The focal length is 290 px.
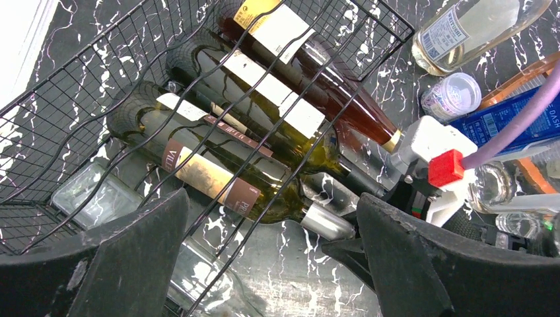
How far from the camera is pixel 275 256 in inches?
13.91

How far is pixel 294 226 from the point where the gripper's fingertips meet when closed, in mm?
228

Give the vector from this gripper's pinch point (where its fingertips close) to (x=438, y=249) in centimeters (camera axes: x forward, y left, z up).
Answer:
(-7.4, -4.6, -0.6)

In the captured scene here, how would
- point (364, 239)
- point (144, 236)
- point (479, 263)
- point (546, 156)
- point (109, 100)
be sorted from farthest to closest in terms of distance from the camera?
point (546, 156) > point (109, 100) > point (364, 239) > point (144, 236) > point (479, 263)

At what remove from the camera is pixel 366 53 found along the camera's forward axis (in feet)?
1.448

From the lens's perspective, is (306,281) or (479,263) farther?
(306,281)

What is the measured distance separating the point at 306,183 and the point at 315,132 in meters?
0.100

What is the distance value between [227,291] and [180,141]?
18.1 centimetres

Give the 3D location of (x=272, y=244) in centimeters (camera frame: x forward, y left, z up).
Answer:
(35.5, 0.3, -10.3)

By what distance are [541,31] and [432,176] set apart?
60.3cm

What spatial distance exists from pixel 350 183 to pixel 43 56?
396 millimetres

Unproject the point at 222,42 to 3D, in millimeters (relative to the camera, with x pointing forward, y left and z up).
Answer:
(317, 59, 132)

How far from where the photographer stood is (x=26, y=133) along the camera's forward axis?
32.3 centimetres

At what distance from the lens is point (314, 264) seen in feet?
1.186

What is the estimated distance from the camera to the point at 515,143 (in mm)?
351

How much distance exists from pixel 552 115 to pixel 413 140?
0.248 metres

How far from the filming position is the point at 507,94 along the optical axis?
0.446 meters

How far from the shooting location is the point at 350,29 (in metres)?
0.444

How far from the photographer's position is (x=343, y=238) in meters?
0.299

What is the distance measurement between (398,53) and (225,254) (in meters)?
0.400

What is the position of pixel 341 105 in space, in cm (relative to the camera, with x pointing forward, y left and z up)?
(35.3, -8.3, 6.9)

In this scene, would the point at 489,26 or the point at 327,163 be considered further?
the point at 489,26

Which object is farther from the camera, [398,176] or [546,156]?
[546,156]

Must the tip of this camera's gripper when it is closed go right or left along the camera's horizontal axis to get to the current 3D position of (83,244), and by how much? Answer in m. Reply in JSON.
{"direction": "left", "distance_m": 0.049}

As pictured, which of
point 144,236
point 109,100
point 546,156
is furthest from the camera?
point 546,156

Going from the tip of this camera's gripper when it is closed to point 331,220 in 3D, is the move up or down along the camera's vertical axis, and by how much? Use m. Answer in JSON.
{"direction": "down", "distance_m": 0.045}

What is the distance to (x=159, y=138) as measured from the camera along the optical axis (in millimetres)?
280
